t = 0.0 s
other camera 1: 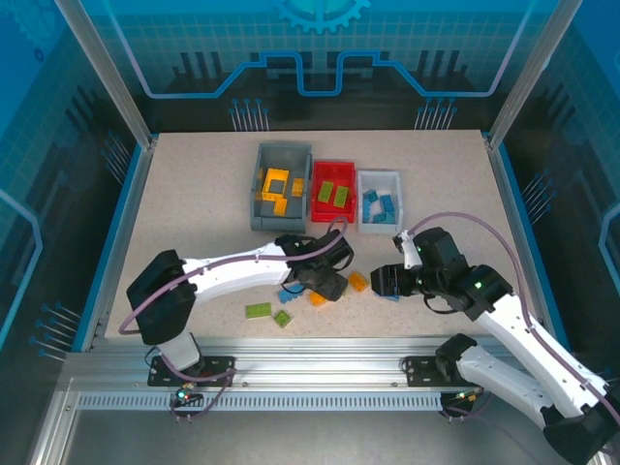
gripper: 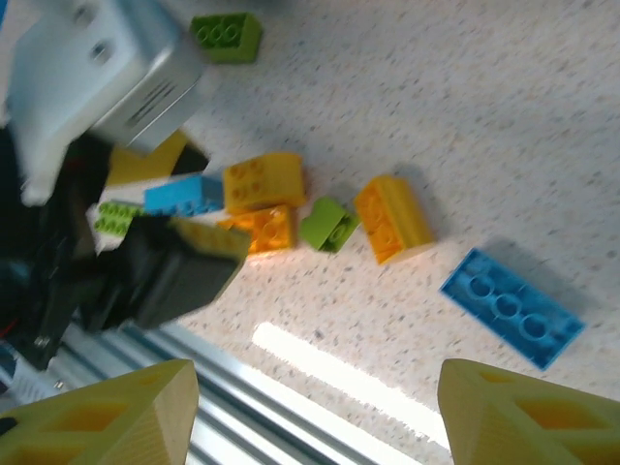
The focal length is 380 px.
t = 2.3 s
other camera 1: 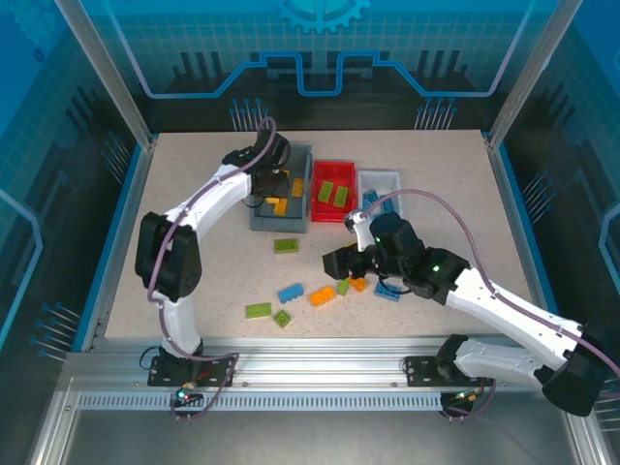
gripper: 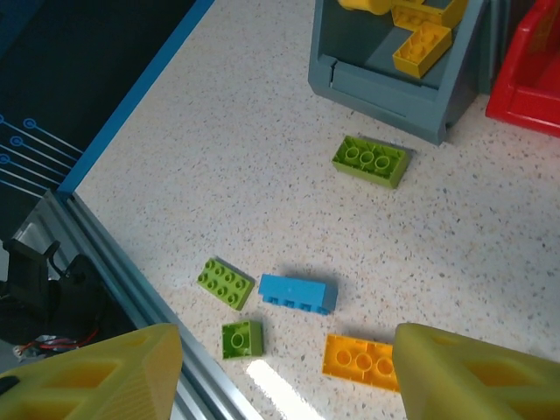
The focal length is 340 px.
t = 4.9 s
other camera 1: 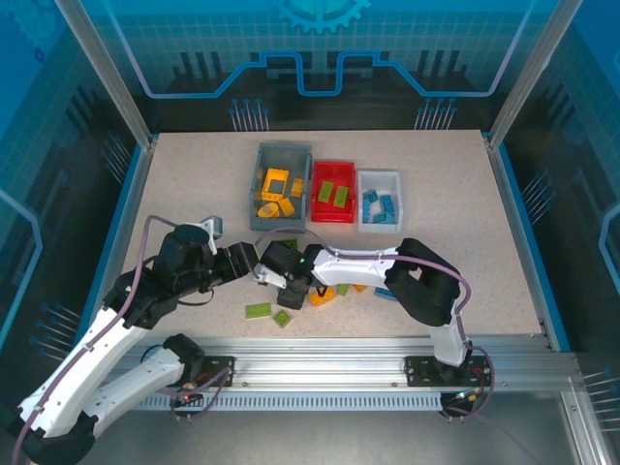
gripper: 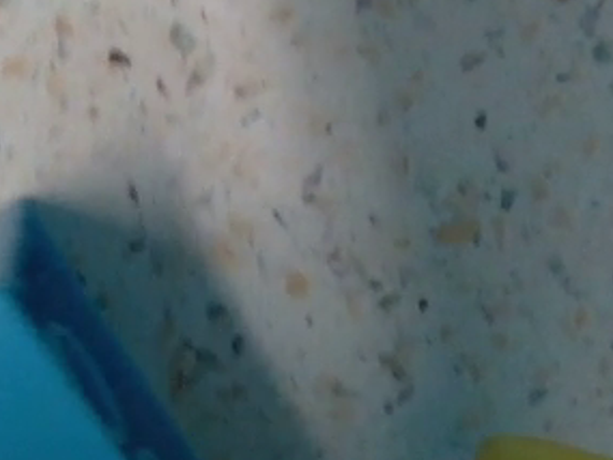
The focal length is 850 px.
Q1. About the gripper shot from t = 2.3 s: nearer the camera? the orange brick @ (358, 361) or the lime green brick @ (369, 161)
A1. the orange brick

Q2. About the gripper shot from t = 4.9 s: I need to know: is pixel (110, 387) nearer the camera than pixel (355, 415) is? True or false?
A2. true

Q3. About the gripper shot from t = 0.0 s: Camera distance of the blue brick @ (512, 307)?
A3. 199 mm

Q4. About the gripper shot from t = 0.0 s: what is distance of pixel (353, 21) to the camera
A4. 283 mm

